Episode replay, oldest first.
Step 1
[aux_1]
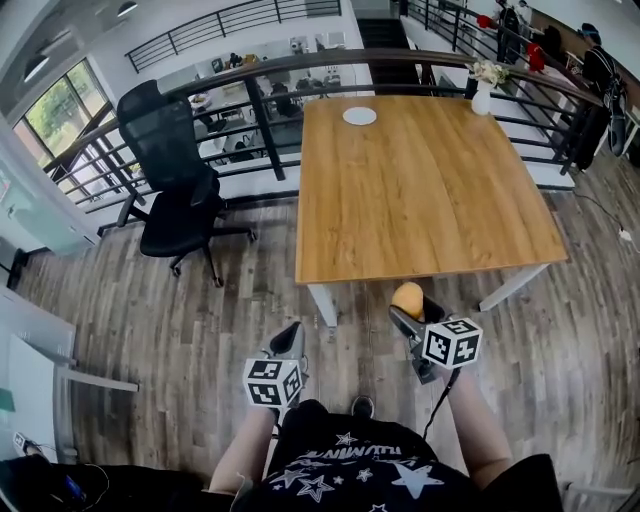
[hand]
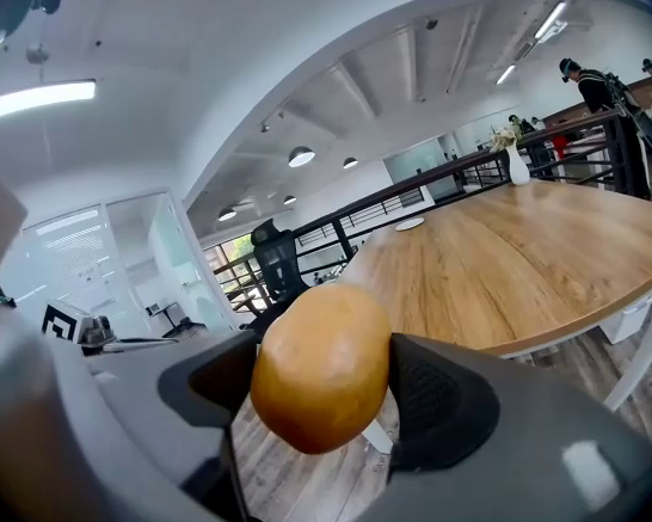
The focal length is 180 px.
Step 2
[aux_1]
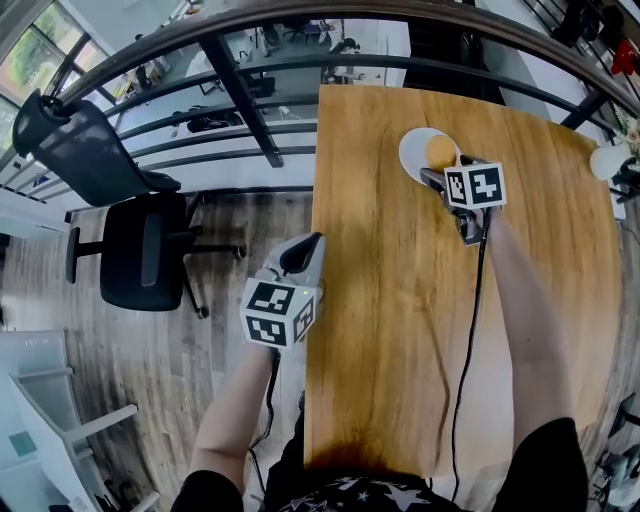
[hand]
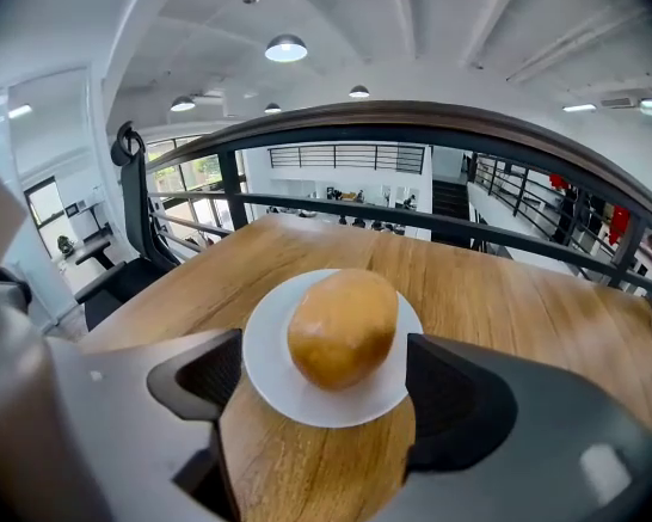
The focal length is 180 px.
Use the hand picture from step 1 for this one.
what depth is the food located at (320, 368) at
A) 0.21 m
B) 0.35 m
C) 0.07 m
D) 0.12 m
C) 0.07 m
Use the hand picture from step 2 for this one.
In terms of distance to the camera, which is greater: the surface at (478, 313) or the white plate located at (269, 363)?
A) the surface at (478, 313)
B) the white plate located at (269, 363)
A) the surface at (478, 313)
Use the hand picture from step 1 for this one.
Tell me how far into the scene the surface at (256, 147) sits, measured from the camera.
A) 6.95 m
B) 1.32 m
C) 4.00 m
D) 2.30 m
C) 4.00 m
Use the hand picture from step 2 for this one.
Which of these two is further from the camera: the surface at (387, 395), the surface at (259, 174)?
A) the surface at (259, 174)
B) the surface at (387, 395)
A) the surface at (259, 174)
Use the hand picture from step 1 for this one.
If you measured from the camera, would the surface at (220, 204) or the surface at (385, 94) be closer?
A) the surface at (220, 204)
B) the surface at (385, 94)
B) the surface at (385, 94)
